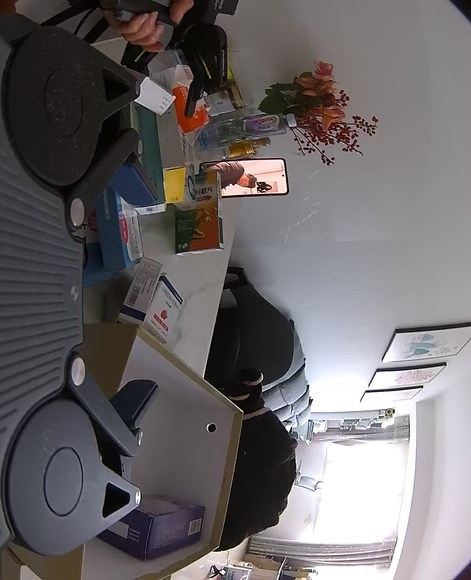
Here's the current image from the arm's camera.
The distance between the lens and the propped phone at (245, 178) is 46.7 cm.
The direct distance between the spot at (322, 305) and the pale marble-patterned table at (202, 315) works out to 96.8 cm.
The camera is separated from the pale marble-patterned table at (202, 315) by 55.8 cm.
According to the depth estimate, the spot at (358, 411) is 323.2 cm from the camera.
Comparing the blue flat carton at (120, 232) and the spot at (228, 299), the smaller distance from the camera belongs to the blue flat carton at (120, 232).
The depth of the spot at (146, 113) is 27.4 cm.
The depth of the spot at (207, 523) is 30.0 cm.
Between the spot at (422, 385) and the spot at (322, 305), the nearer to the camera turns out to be the spot at (322, 305).
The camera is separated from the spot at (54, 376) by 4.6 cm.
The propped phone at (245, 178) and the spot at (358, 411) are 387.7 cm apart.
